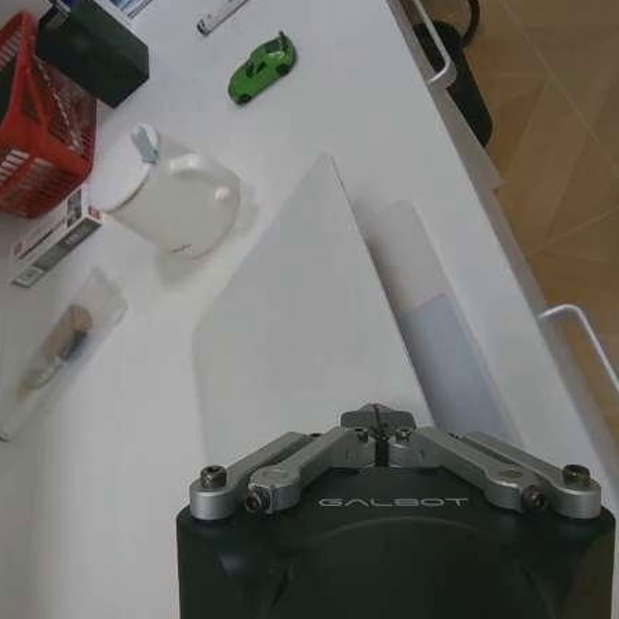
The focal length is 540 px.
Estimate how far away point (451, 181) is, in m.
0.38
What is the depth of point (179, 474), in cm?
42.2
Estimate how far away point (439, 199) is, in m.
0.38
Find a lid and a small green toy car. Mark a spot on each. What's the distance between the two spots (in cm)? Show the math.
Lid: pixel (120, 171), depth ≈ 44.2 cm
Small green toy car: pixel (270, 61), depth ≈ 52.0 cm
Gap in the image plane ≈ 16.7 cm
Depth gap = 52.0 − 44.2 = 7.8 cm
Distance = √(gap in the image plane² + depth gap²) = √(16.7² + 7.8²) = 18.4 cm
